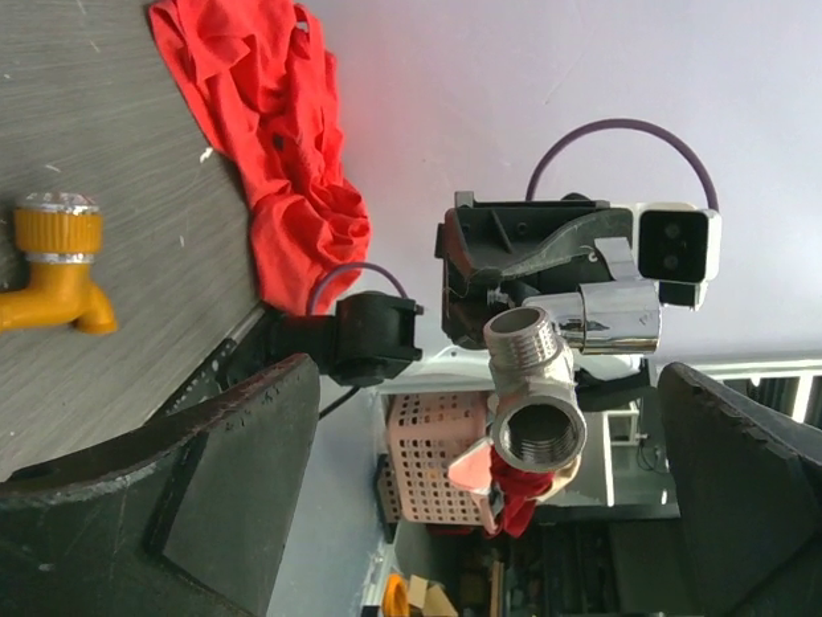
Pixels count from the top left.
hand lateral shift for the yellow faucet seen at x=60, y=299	left 9.1 in
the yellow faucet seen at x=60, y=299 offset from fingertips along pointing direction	4.5 in
